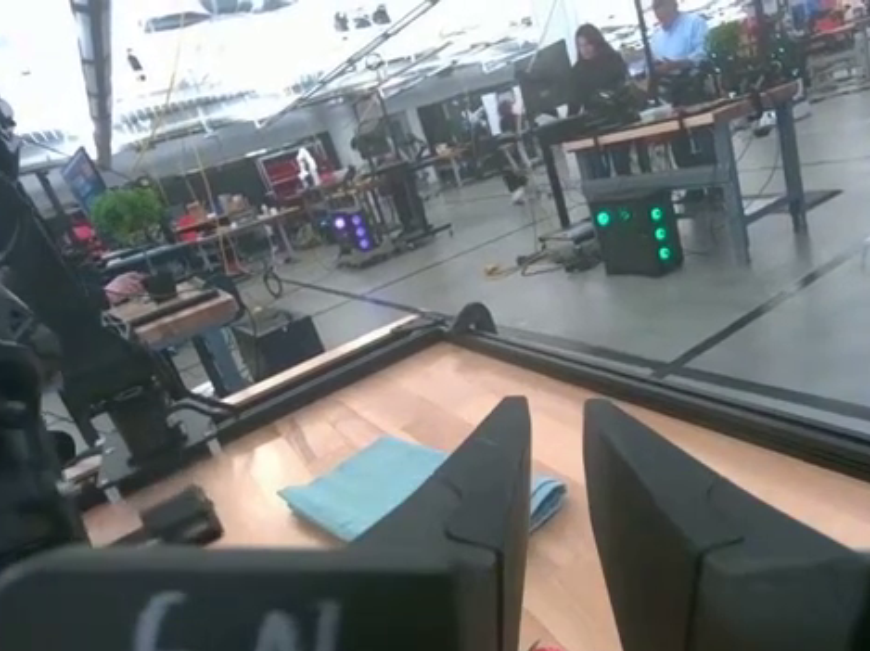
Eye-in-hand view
**Distance and direction, both horizontal and vertical, from the gripper's aim to the teal cloth located at <347, 499>?
A. 135 mm to the left and 237 mm up
B. 135 mm to the right and 237 mm down
C. 135 mm to the right and 237 mm up
D. 135 mm to the left and 237 mm down**
D

**Does the TCP fall short of the teal cloth located at <347, 499> after 200 mm along its heading?
A. No
B. Yes**
B

